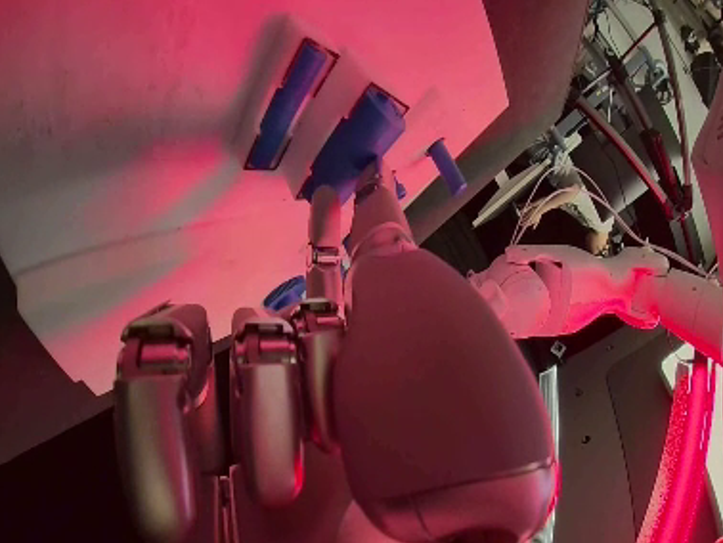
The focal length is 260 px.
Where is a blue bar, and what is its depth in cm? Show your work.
Pixel: (291, 108)
Edge pixels: (257, 169), (315, 44)
Span in the image = sqrt((315 - 257)^2 + (169 - 44)^2) = 138 px
Physical span ≈ 5.5 cm
Distance from the camera = focal length * physical span / span in the image = 260 * 5.5 / 138 = 10.4 cm
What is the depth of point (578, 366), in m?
2.11
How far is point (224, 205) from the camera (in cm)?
13.6
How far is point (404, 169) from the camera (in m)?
0.23
